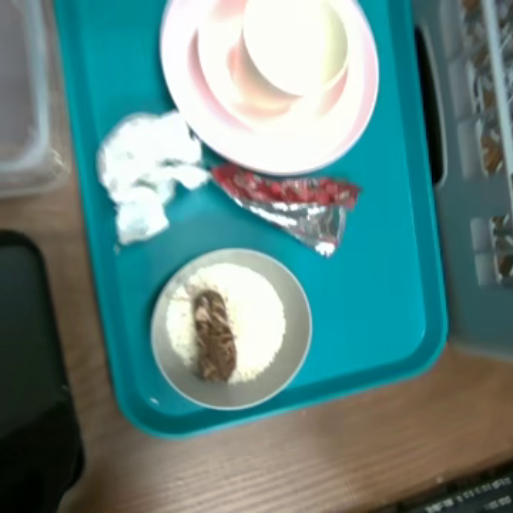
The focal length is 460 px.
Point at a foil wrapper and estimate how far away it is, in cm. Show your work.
Position in the image: (305, 205)
Edge pixels: (212, 171), (345, 222)
Size in pixels = √((345 - 212)² + (222 - 171)²) = 142 px
Physical size ≈ 12.1 cm
Depth = focal length × physical size / size in pixels = 460 × 12.1 / 142 = 39.2 cm
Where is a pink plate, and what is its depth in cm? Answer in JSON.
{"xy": [295, 150], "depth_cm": 38.2}
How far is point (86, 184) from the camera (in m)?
0.340
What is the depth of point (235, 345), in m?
0.368
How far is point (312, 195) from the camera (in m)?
0.392
